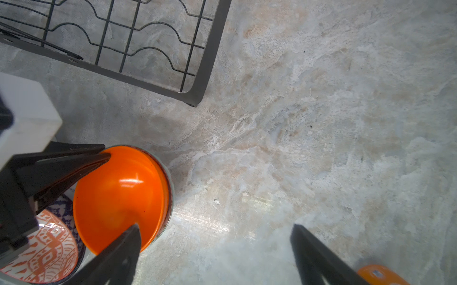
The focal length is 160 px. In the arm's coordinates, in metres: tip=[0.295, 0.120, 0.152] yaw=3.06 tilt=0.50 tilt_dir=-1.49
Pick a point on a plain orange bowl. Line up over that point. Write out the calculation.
Plain orange bowl: at (122, 193)
Where the gripper would land: (223, 182)
Offset right in the image ≈ -0.126 m
Offset up in the image ≈ -0.006 m
Image right, in the arm's axes = (cos(yaw), sin(yaw)) = (cos(3.06), sin(3.06)) = (-0.997, 0.082)
Image up, in the arm's axes = (-sin(yaw), cos(yaw)) = (-0.082, -0.997)
Move = offset right × image right + offset up × image up = -0.126 × (-0.997, 0.082) + (-0.006) × (-0.082, -0.997) = (0.126, -0.004) m
Target = tip + move = (0.295, 0.120) + (0.126, -0.004) = (0.421, 0.116) m
Distance to move = √(0.126² + (-0.004)²) = 0.126 m
Lined up before the move (within 0.02 m)? 0.126 ≥ 0.02, so no
